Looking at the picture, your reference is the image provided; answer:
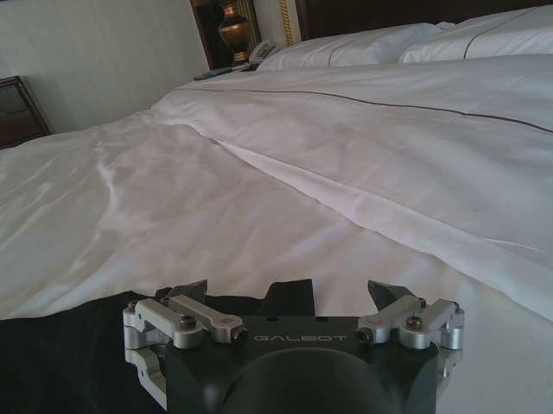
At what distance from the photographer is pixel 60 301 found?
35.7cm

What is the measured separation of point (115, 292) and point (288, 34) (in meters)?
2.115

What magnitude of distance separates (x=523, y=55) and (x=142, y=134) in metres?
0.916

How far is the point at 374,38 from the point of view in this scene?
121.3 cm

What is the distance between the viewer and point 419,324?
122 mm

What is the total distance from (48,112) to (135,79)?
0.781m

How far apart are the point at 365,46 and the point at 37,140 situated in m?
1.259

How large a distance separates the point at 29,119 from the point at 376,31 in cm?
243.2

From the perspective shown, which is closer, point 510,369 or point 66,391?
point 510,369

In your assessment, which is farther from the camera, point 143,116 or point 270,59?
point 270,59

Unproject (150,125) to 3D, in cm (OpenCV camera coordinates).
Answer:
(-41.6, -28.6, 114.8)

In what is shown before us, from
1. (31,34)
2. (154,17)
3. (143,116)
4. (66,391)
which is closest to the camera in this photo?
(66,391)

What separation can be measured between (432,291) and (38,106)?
343.2cm

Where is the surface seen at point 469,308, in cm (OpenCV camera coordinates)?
(13.7, 6.9, 23.5)

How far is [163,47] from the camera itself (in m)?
3.142

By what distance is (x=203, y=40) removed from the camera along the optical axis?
10.571ft

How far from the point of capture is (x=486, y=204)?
271 mm

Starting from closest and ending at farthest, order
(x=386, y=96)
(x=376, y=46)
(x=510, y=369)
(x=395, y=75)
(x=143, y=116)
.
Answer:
(x=510, y=369)
(x=386, y=96)
(x=395, y=75)
(x=376, y=46)
(x=143, y=116)

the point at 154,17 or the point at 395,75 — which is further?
the point at 154,17

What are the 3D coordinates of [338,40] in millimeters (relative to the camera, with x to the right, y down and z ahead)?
(271, -703, 1401)

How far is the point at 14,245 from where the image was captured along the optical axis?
484mm

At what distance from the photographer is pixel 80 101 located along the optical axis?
116.25 inches

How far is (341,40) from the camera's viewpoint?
4.577ft
